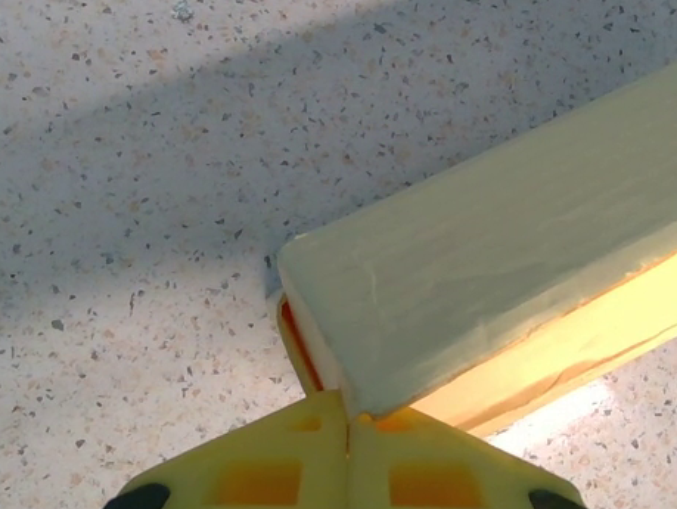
Q: In this picture, how far from the camera is the surface at (247, 132)?
A: The camera is 0.204 meters from the surface at (247, 132).
Q: What is the depth value of the surface at (344, 71)?
A: Approximately 0.210 meters.
Q: Need depth of the surface at (167, 64) from the camera.
A: 0.200 meters, roughly.
